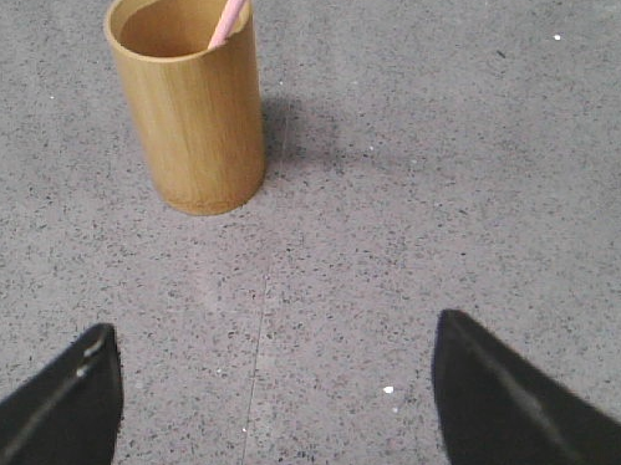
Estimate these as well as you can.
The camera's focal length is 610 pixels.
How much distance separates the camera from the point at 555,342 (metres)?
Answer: 0.352 m
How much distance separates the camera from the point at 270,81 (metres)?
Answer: 0.486 m
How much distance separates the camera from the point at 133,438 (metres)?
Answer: 0.317 m
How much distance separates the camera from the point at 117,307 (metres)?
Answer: 0.362 m
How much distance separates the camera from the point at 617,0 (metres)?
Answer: 0.549 m
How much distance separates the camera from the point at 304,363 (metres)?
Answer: 0.342 m
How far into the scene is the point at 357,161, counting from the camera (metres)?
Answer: 0.434 m
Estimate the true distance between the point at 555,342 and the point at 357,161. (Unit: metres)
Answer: 0.170 m
